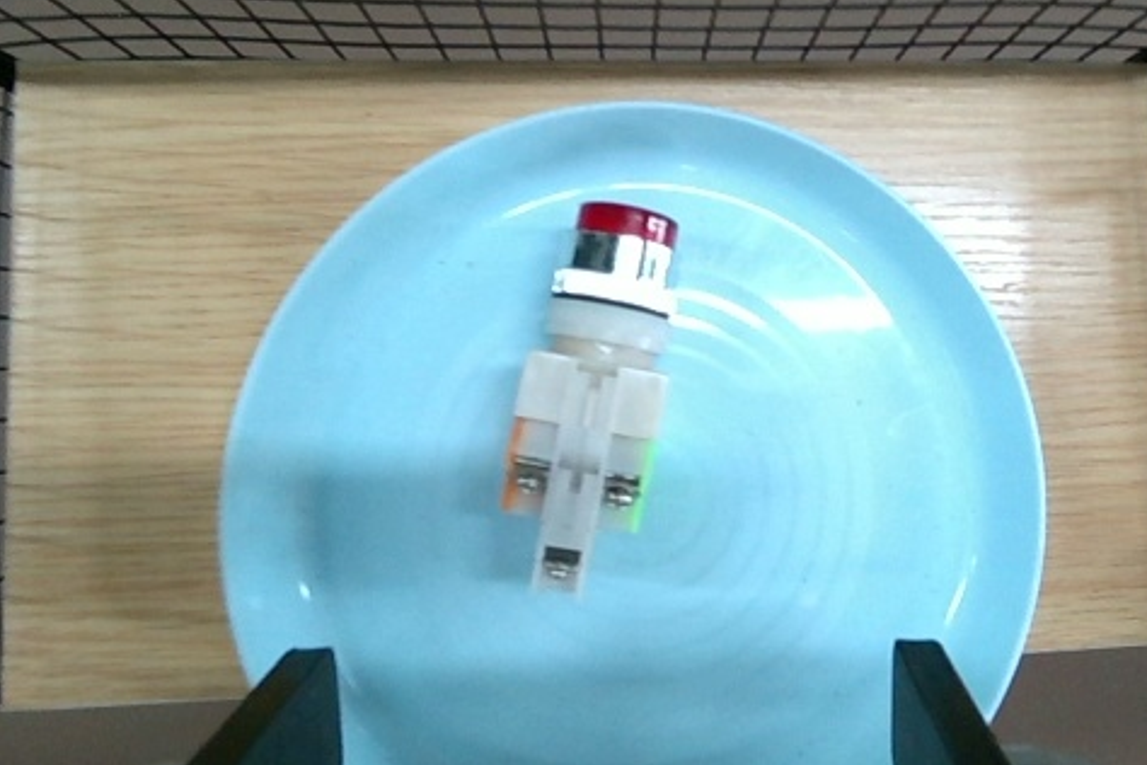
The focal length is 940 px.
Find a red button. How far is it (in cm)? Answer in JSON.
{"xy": [606, 216], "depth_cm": 20.9}
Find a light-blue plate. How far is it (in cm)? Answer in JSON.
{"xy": [676, 725], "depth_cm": 22.6}
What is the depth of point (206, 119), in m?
0.23
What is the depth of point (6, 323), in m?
0.22
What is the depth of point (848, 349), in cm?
23.6
